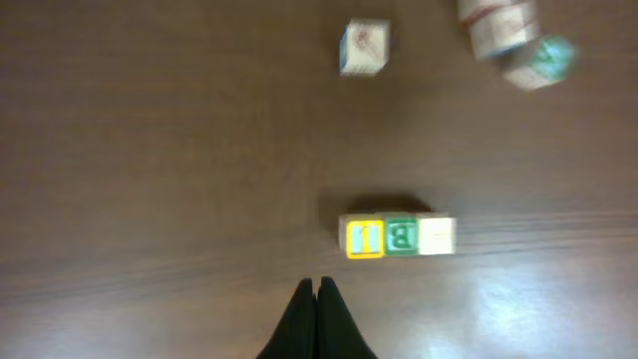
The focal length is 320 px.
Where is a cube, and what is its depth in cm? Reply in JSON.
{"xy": [364, 49], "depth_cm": 24.3}
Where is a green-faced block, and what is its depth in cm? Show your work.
Location: (402, 225)
Endpoints: (401, 216), (401, 254)
Apparent size = 254 − 216 = 38 px
Actual size ≈ 3.1 cm
Depth = focal length × actual size / apparent size = 320 × 3.1 / 38 = 26.1 cm
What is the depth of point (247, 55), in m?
0.262
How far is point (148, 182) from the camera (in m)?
0.259
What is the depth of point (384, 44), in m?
0.244
